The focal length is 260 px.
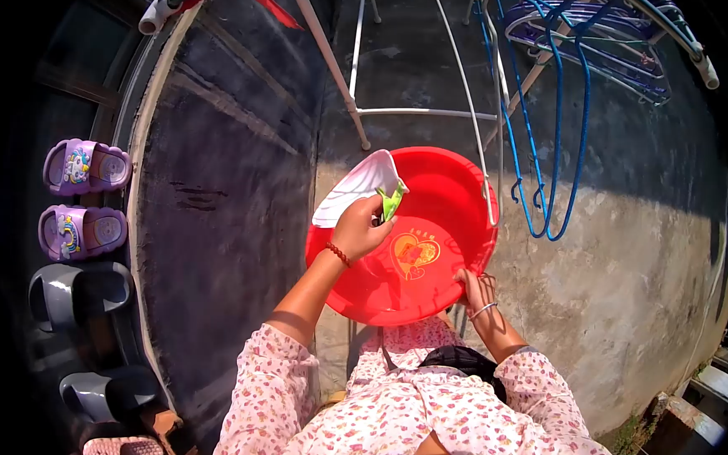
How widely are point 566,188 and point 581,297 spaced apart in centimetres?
70.9

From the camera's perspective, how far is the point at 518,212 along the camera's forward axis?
49.65 inches

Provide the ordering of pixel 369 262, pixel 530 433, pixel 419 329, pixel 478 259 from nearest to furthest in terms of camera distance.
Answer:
pixel 530 433, pixel 478 259, pixel 419 329, pixel 369 262

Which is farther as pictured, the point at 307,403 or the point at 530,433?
the point at 307,403

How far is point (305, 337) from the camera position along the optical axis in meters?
0.354

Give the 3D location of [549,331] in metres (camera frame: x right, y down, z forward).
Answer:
(1.150, 0.656, 1.209)

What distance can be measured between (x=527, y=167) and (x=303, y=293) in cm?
143.4

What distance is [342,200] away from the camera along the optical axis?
658 mm

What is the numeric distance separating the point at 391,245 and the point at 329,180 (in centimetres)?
71.0

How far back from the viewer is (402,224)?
2.817 ft

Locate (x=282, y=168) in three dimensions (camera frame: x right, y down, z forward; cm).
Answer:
(-33.4, -23.9, 99.9)

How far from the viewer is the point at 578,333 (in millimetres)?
1155

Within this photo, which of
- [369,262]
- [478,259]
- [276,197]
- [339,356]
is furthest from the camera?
[339,356]

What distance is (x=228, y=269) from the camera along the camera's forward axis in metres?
0.680

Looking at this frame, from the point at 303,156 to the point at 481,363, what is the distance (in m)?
1.143

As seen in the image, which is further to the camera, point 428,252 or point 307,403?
point 428,252

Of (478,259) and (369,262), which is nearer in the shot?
(478,259)

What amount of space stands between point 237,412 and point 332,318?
4.008 ft

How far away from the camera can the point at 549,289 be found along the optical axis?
1.203 meters

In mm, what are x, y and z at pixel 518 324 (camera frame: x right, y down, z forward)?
(895, 575, 1235)

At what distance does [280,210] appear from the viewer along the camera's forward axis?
0.995 m

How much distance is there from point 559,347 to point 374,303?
1436 mm

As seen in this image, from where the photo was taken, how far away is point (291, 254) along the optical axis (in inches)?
44.83
